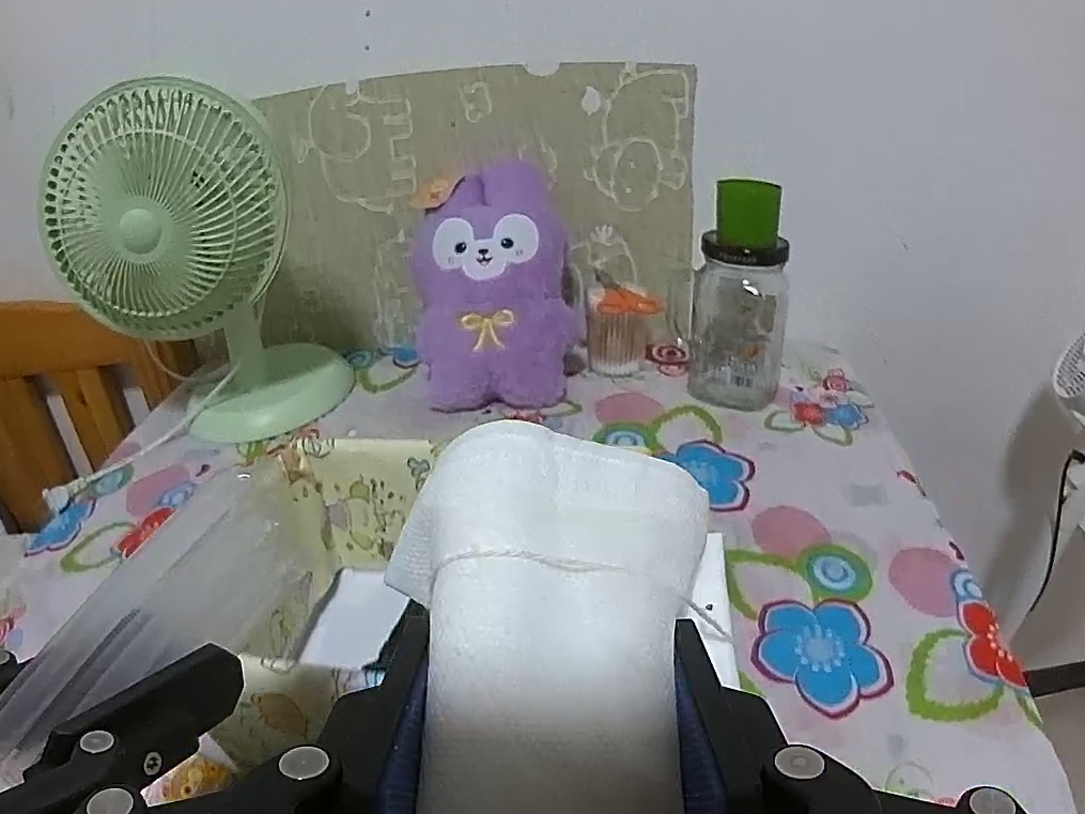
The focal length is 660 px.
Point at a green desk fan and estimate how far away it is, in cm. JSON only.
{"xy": [166, 199], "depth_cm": 37.8}
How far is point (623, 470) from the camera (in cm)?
13.1
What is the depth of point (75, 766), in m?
0.084
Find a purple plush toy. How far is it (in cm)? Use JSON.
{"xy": [498, 328], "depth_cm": 52.6}
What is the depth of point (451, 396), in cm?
54.9
